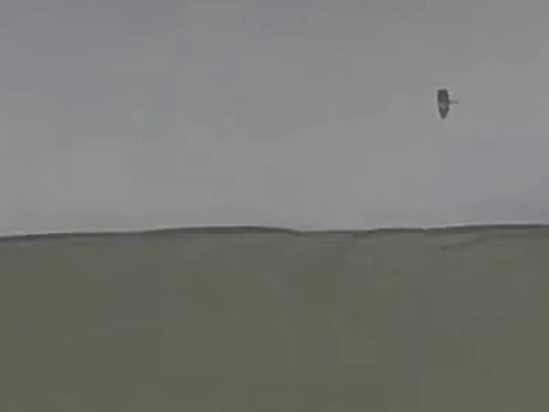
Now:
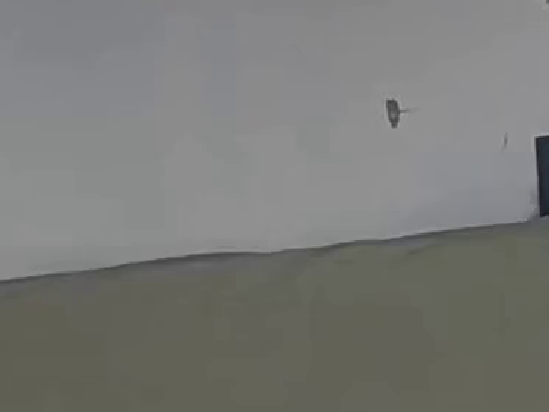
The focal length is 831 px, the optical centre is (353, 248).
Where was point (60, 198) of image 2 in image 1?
[97, 158]
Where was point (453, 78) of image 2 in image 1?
[504, 75]
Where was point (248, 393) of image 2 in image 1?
[288, 375]
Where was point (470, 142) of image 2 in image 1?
[514, 141]
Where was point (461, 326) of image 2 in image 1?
[503, 325]
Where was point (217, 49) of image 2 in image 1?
[271, 23]
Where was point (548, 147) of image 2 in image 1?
out of view
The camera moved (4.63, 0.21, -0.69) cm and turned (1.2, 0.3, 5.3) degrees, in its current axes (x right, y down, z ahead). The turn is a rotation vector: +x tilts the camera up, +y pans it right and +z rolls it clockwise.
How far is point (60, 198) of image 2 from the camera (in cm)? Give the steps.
Same point in image 1: (97, 158)
Lens distortion: too large to triangulate
Depth ≈ 126.2 cm
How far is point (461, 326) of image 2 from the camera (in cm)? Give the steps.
Same point in image 1: (503, 325)
Lens distortion: small
Without the rotation = (503, 325) rotated by (-1.2, -0.3, -5.3) degrees = (506, 328)
Parallax in x = 506 - 461 = 45 px
Pixels from centre = 506 - 353 = 153 px
Depth = (focal length × move right - pixels from centre × move ahead) / parallax = (831 × 4.63 - 153 × (-0.69)) / 45 = (3847.53 - (-105.57)) / 45 = 3953.1 / 45 = 87.8 cm
